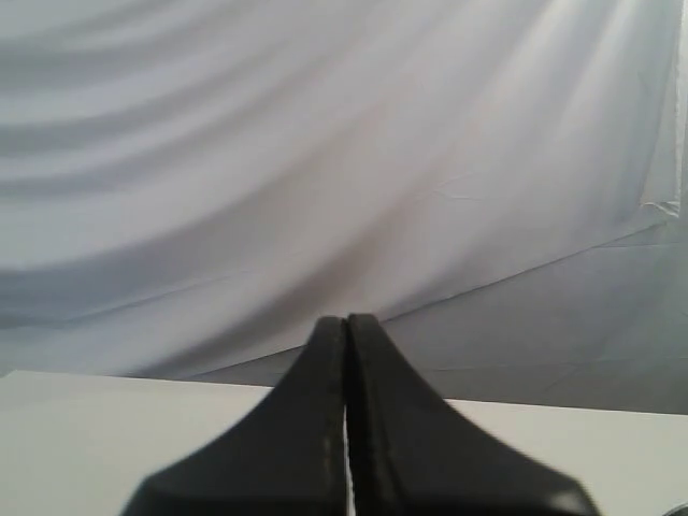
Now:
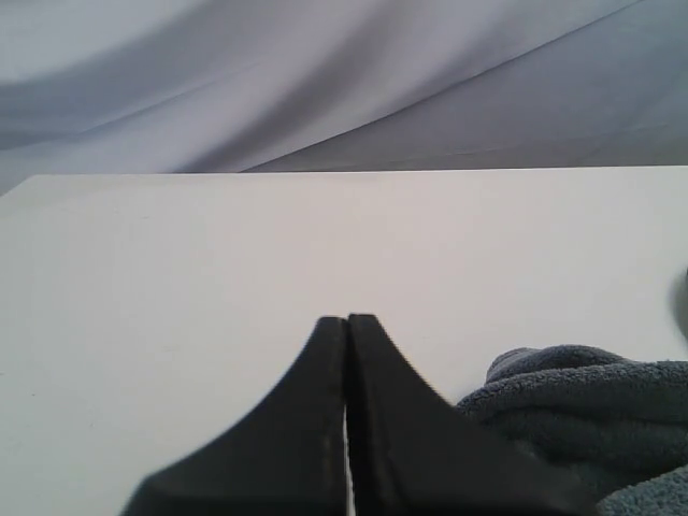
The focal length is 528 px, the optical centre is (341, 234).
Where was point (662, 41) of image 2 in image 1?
[615, 283]
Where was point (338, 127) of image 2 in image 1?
hidden
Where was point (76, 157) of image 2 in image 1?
[58, 344]
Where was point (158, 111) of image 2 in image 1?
[149, 305]
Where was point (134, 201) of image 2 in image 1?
[112, 407]
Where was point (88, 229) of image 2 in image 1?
[61, 437]
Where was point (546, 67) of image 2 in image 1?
[513, 296]
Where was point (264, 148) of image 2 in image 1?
[246, 348]
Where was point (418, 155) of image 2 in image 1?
hidden
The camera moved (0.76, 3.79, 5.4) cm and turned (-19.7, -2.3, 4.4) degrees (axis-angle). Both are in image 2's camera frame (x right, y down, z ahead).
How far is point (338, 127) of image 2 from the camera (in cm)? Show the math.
Match in image 1: hidden, so can't triangulate
Estimated depth: about 108.7 cm
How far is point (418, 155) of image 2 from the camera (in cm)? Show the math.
Match in image 1: hidden, so can't triangulate
Estimated depth: about 110.4 cm
